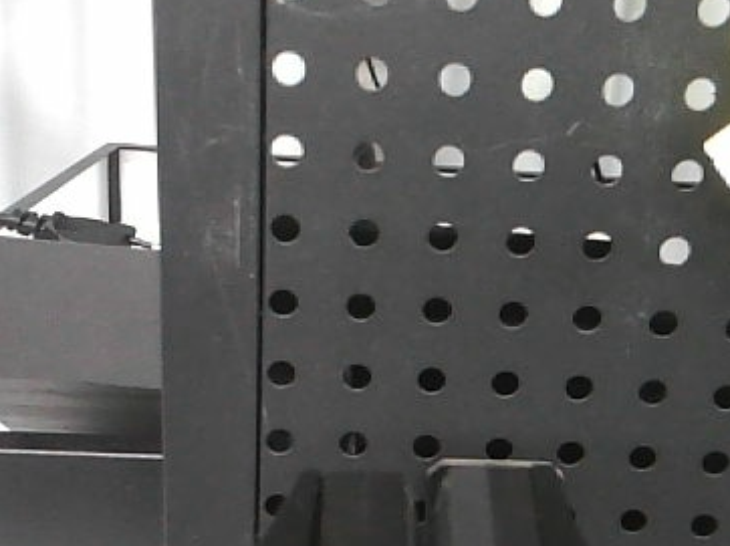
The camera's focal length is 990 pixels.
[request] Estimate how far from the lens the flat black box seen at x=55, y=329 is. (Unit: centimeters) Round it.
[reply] approx. 26 cm
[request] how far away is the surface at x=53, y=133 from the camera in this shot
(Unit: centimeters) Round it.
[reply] approx. 93 cm
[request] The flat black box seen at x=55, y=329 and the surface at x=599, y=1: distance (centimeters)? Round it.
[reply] approx. 16 cm
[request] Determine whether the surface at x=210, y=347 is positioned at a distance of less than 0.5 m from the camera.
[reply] yes
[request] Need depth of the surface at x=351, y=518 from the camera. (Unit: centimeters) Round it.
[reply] approx. 10 cm
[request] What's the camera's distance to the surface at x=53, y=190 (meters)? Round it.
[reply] approx. 0.54 m
